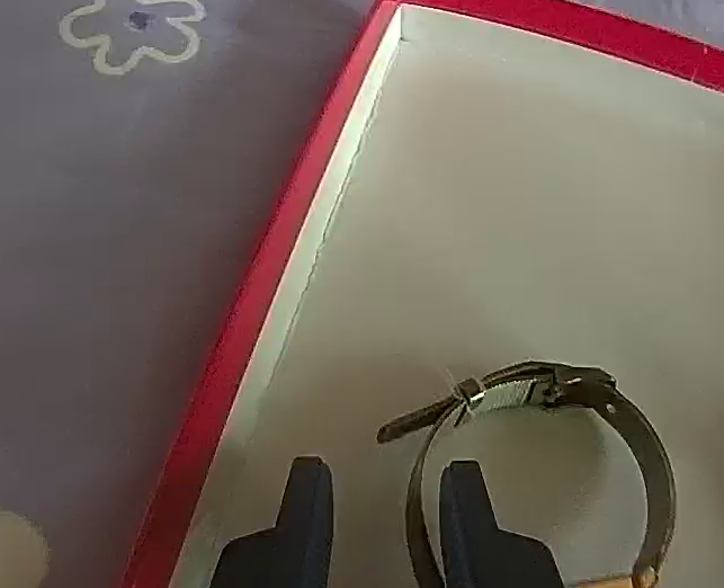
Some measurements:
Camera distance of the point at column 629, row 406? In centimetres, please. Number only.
14.4
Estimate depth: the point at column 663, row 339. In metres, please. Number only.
0.161
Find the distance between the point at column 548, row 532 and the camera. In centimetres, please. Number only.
13.7
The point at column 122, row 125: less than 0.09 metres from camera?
No
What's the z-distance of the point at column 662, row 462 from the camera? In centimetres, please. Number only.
13.7
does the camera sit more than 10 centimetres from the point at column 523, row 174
Yes
